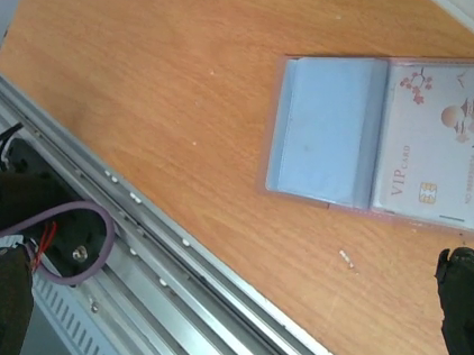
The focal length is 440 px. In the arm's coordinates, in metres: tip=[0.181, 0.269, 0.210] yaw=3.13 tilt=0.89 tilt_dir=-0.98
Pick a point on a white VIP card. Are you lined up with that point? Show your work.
White VIP card: pixel (437, 134)
Where the gripper would land if lowered straight down: (433, 242)
Gap right in the picture ≈ 0.009 m
Gap up in the picture ≈ 0.061 m
Picture right, in the arm's axes = (cos(yaw), sin(yaw)) = (cos(3.13), sin(3.13)) = (-1.000, 0.012)
Picture up, in the arm's axes = (-sin(yaw), cos(yaw)) = (-0.012, -1.000)
Move = gap right · picture right + gap up · picture up = 0.009 · (-1.000, 0.012) + 0.061 · (-0.012, -1.000) = (-0.010, -0.061) m
Goal = tip + move = (0.181, 0.269) + (-0.010, -0.061) = (0.171, 0.208) m
Distance to move = √((-0.010)² + (-0.061)²) = 0.062 m
Lined up (within 0.02 m)? 0.062 ≥ 0.02, so no
